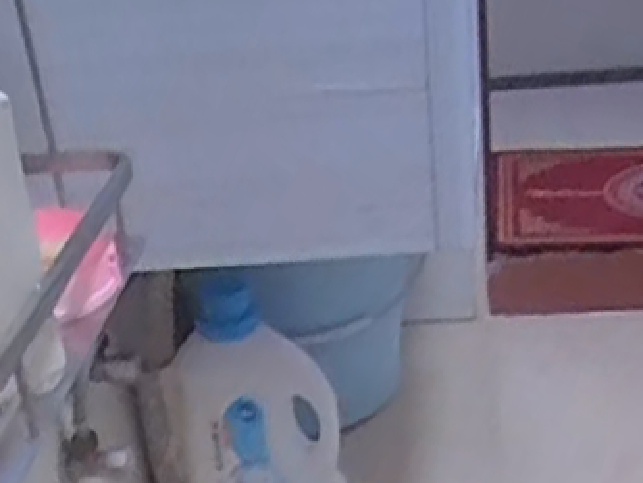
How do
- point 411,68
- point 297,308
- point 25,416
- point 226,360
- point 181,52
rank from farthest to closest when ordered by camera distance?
point 297,308 > point 226,360 > point 181,52 > point 411,68 > point 25,416

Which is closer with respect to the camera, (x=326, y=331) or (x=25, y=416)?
(x=25, y=416)

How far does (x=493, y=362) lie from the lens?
149.5cm

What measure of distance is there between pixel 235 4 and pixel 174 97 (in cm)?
10.6

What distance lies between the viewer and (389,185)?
92.5 centimetres

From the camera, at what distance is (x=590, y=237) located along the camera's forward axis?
1.88 metres

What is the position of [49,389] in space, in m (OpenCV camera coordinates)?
(-0.162, 0.088, 0.655)

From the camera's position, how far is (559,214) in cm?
196.8

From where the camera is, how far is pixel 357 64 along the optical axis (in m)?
0.89

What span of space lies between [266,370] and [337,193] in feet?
0.88

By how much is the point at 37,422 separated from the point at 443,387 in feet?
2.92

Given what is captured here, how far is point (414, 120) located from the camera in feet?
2.93

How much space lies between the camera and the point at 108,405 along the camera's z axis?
1.23 m

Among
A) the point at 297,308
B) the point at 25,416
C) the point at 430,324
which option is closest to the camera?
the point at 25,416

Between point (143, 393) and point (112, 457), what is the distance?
0.22m

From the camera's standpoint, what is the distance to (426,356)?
5.169 feet

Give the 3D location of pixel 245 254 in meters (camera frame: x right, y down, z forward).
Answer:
(-0.070, 0.013, 1.008)

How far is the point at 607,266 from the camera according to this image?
1909 mm

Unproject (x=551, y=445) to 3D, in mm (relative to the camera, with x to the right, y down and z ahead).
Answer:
(260, 230, 1221)

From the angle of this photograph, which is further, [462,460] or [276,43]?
[462,460]

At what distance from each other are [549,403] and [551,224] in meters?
0.72

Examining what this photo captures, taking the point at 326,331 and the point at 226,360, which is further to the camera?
the point at 326,331

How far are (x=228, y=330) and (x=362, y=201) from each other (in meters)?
0.25
